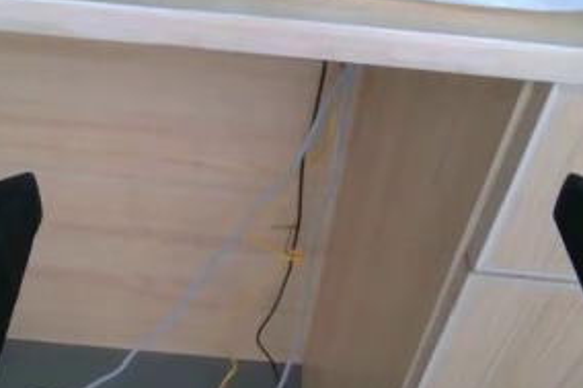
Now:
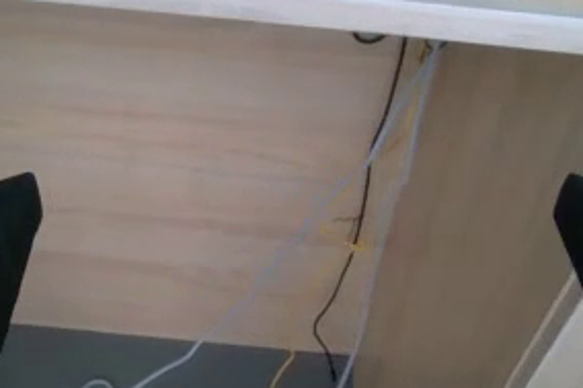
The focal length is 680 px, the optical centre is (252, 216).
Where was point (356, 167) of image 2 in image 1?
[288, 174]
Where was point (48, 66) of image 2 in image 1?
out of view
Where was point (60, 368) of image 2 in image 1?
[3, 379]
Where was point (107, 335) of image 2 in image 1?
[53, 345]
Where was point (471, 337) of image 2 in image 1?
[374, 353]
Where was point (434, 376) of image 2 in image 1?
out of view
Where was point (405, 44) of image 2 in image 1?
hidden
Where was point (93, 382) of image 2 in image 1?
out of view
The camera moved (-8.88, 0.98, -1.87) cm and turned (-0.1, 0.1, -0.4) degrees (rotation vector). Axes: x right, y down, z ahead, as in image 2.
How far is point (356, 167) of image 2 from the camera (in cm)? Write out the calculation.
Same point in image 1: (288, 174)
Lens distortion: small
Corrected for the turn = (288, 174) rotated by (0.1, -0.1, 0.4) degrees = (287, 173)
Disparity in x = 287 - 356 = -69 px
Pixels from centre = 287 - 252 = 35 px
Depth = (focal length * move right - pixels from centre * move ahead) / disparity = (680 * (-8.88) - 35 * (-1.87)) / (-69) = (-6038.4 - (-65.45)) / (-69) = -5972.95 / (-69) = 86.6 cm
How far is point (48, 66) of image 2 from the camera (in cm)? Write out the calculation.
Same point in image 1: out of view, so can't triangulate
Estimated depth ≈ 80.6 cm
